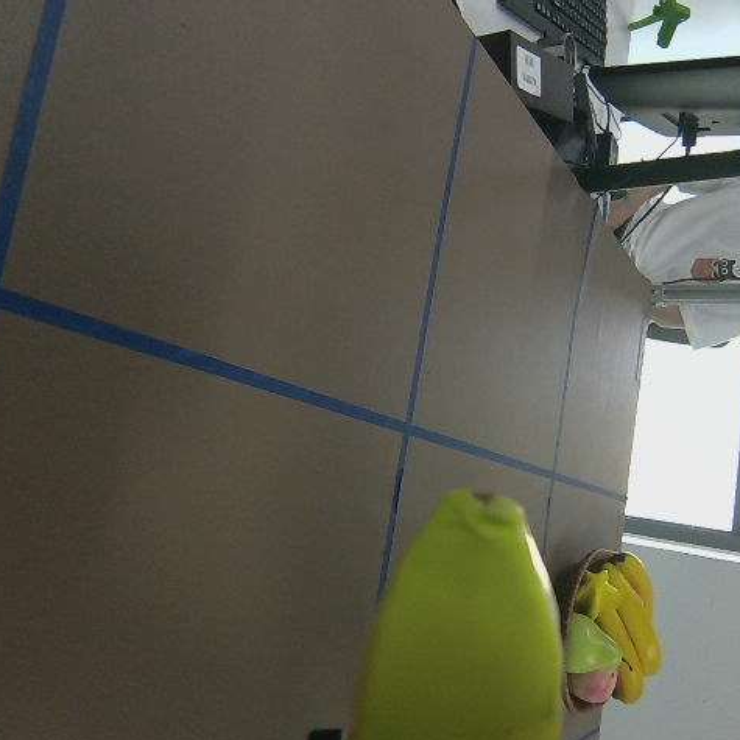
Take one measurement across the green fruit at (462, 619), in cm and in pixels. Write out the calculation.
Physical span ≈ 3.2 cm
Opposite edges: (379, 619), (556, 619)
Span in the image = 556 − 379 = 177 px
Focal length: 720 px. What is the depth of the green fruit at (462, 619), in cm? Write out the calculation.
Depth = focal length × physical span / span in the image = 720 × 3.2 / 177 = 13.0 cm
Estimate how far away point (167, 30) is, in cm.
41.0
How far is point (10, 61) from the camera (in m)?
0.337
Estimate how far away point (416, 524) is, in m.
0.680
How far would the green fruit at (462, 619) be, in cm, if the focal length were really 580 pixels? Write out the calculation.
Depth = focal length × physical span / span in the image = 580 × 3.2 / 177 = 10.5 cm
